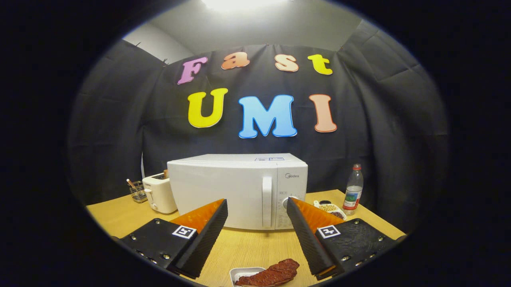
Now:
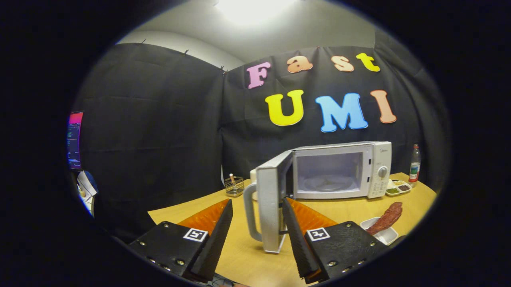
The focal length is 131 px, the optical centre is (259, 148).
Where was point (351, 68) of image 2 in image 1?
[295, 68]
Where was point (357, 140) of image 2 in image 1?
[278, 151]
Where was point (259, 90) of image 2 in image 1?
[187, 87]
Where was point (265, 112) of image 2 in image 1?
[185, 111]
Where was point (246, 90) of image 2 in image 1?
[174, 86]
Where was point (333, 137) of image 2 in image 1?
[253, 144]
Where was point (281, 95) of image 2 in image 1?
[204, 93]
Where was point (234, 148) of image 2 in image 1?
[152, 150]
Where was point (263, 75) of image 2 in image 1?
[196, 70]
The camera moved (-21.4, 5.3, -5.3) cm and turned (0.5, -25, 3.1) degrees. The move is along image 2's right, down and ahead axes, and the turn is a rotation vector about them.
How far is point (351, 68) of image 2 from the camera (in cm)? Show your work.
In image 1: (295, 68)
Lens distortion: too large to triangulate
Depth ~ 65.4 cm
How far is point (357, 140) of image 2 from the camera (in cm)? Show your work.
In image 1: (278, 151)
Lens distortion: too large to triangulate
Depth ~ 67.4 cm
